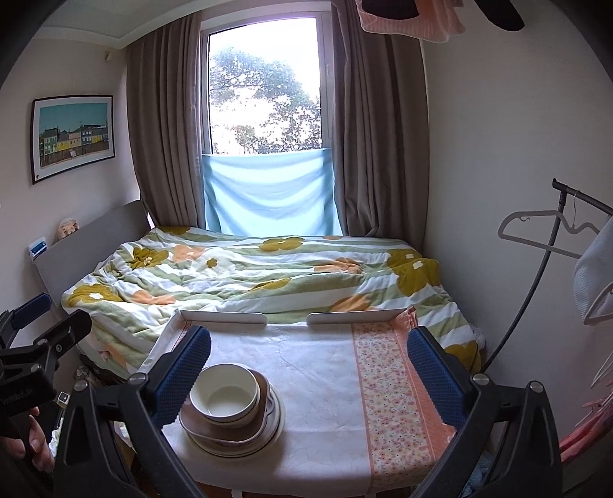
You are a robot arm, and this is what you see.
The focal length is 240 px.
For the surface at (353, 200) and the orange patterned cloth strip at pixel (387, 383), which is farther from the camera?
The surface at (353, 200)
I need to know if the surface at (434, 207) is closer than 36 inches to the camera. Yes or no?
No
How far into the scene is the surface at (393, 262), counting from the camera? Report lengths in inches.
About 46.7 inches
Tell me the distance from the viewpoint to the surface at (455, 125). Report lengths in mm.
About 879 millimetres
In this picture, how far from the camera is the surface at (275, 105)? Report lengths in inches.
About 55.4 inches
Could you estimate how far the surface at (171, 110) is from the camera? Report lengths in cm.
About 118.6 centimetres
